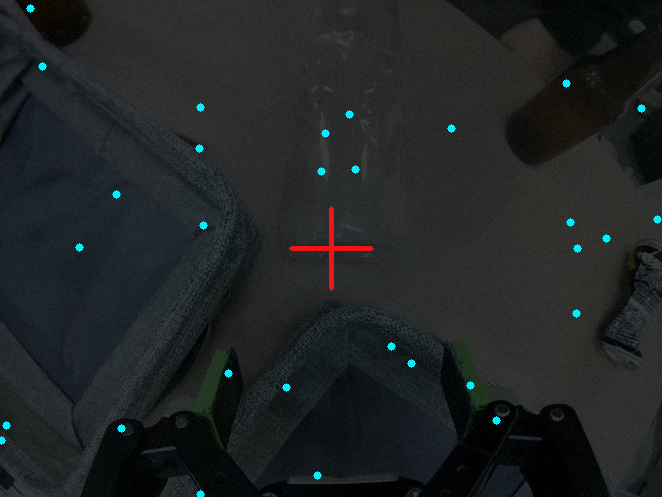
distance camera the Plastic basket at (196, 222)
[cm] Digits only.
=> 23.3
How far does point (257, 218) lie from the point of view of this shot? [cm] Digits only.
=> 26.3
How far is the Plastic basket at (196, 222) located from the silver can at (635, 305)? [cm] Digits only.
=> 39.0
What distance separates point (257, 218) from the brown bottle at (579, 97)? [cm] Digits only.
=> 25.6
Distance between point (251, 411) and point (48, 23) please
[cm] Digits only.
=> 35.1
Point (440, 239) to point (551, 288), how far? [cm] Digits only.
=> 12.1
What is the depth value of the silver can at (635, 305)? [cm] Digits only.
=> 27.2
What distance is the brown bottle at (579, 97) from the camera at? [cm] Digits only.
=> 21.3
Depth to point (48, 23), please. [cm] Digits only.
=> 20.9
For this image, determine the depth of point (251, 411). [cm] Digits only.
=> 16.4
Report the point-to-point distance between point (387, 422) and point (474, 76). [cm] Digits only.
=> 31.5
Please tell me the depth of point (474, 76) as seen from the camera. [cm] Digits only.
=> 31.3
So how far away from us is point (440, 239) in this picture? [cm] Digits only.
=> 28.2
